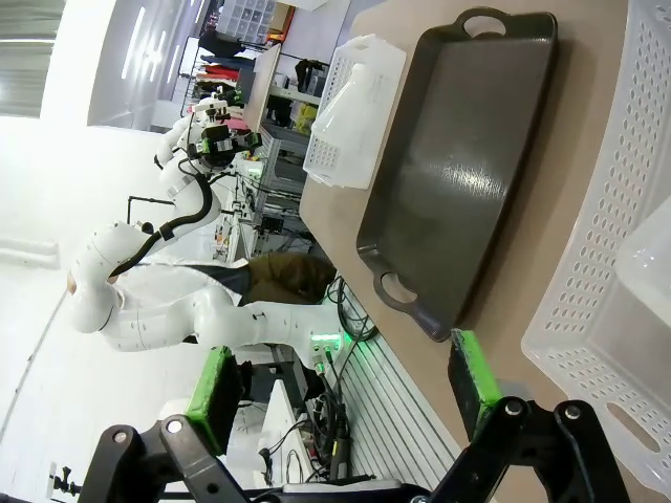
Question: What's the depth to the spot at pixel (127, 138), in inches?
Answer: ~148.2in

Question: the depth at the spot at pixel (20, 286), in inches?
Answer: ~121.8in

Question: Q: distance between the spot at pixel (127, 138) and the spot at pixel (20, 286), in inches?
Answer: ~81.7in

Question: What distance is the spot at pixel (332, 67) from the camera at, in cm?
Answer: ~75.1cm

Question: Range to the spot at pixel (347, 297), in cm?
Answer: ~100.7cm

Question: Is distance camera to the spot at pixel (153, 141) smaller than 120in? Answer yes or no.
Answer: no

